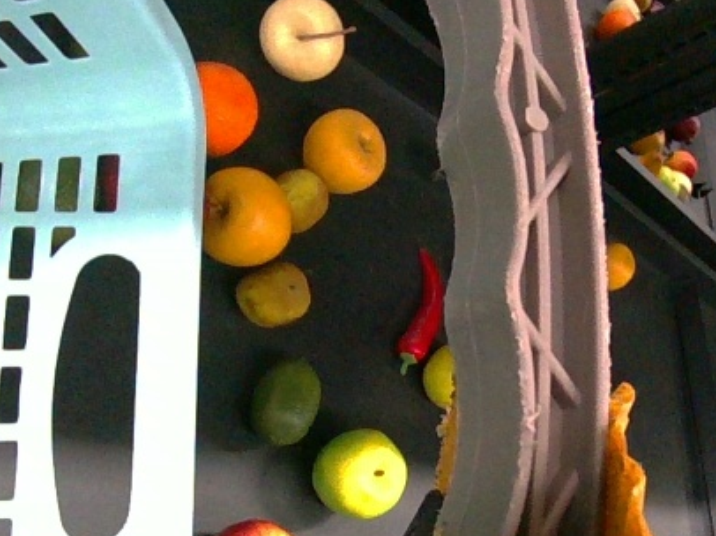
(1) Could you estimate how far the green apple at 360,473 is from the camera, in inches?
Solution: 22.8 in, roughly.
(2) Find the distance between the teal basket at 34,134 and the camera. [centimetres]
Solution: Close to 27.2 cm.
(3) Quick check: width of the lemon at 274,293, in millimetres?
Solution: I'd estimate 59 mm.
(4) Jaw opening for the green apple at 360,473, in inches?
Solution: About 3.0 in across.
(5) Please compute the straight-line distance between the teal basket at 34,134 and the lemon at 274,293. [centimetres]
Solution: My estimate is 31.8 cm.
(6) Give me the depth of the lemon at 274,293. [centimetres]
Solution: It's 58.8 cm away.
